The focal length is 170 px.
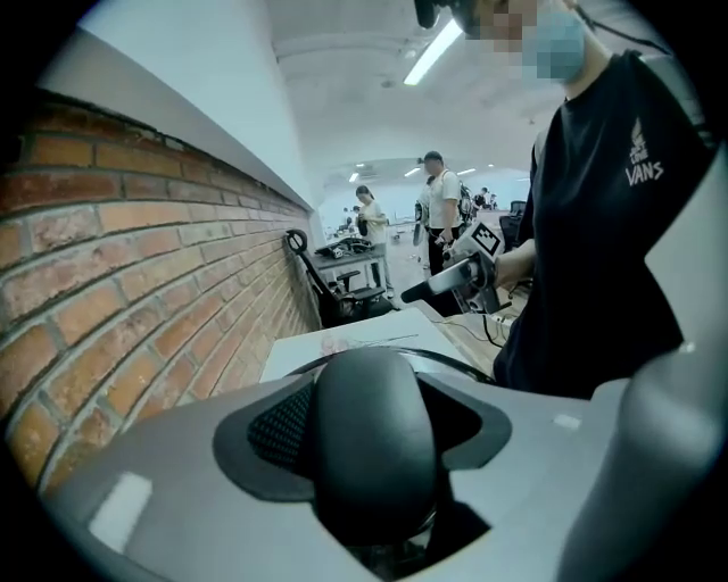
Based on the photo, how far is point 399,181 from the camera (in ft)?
13.069

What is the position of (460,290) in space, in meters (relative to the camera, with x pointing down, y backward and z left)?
(0.000, -0.304, -0.186)

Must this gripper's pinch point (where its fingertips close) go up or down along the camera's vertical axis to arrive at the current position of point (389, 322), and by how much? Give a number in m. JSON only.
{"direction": "down", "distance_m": 0.062}

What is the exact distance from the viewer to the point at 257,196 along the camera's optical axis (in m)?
0.742

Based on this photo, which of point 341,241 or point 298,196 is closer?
point 298,196

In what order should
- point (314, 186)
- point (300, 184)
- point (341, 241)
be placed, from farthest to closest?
point (314, 186), point (341, 241), point (300, 184)

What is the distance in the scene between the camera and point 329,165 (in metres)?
2.409

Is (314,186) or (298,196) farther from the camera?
(314,186)

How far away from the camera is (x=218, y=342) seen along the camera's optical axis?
33.8 centimetres

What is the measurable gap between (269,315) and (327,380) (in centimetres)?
67.8

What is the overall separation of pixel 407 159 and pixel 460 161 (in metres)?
1.197

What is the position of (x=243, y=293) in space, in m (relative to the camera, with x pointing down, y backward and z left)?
(0.011, -0.512, 0.405)

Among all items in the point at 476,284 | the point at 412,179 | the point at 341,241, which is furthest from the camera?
the point at 412,179

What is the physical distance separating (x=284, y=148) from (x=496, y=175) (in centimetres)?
452.0

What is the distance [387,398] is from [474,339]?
1588 mm

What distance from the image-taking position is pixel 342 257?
6.133 feet

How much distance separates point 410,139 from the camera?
2.302 meters

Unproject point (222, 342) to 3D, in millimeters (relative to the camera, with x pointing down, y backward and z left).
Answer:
(132, -351, 357)

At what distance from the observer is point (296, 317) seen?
1.024 m

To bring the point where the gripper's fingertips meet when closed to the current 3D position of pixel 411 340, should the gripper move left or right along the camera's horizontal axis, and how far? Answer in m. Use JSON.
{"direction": "right", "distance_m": 0.141}

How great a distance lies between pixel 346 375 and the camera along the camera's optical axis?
0.102 metres

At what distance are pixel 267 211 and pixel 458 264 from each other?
40.60 inches

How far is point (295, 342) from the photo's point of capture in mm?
605

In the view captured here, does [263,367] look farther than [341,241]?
No

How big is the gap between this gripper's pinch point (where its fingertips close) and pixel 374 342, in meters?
0.432

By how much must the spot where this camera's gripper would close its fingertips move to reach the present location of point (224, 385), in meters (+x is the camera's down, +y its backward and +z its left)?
(0.173, -0.199, 0.337)

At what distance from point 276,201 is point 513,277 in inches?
53.33
